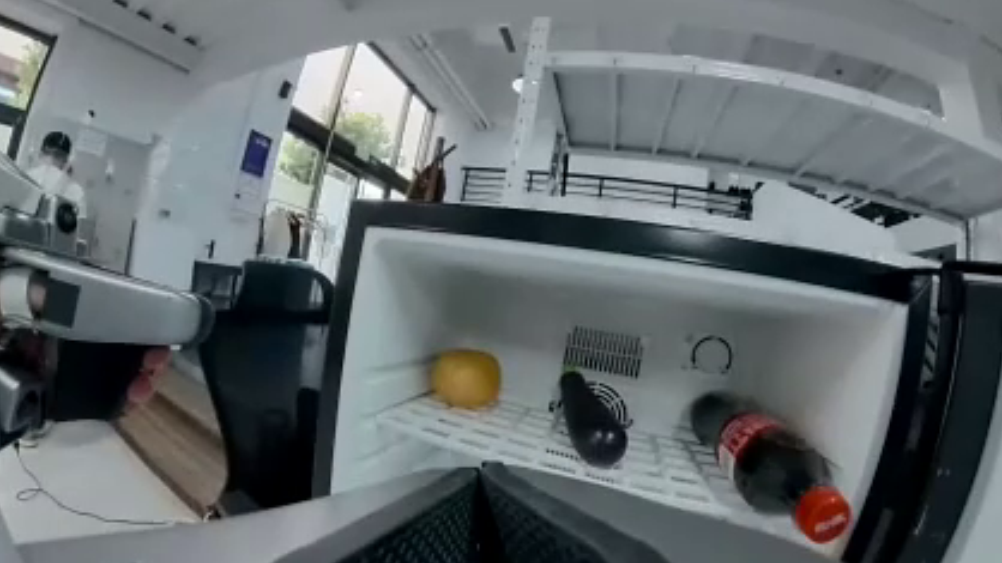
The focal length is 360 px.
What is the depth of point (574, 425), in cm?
28.0
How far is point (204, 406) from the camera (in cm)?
212.9
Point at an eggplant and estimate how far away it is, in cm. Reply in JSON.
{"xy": [590, 415], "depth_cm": 27.7}
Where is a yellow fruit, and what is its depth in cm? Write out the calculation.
Pixel: (468, 374)
Edge pixels: (427, 380), (499, 380)
Apparent span = 499 - 427 = 72 px
Physical span ~ 7.0 cm
Distance from the camera = focal length * physical span / apparent span = 360 * 7.0 / 72 = 35.0 cm
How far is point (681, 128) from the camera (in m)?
1.055
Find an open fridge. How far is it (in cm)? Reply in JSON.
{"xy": [624, 247], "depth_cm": 20.7}
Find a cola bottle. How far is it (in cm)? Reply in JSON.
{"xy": [765, 461], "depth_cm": 18.8}
